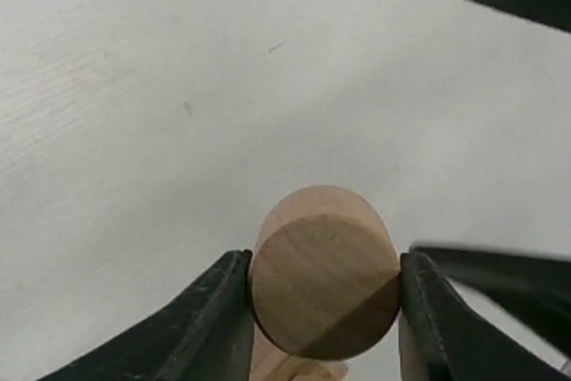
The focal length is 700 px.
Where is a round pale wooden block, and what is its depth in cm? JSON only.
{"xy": [324, 260], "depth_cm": 12.8}
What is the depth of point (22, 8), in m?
0.301
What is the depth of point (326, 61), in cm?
40.8
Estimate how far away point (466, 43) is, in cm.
48.0
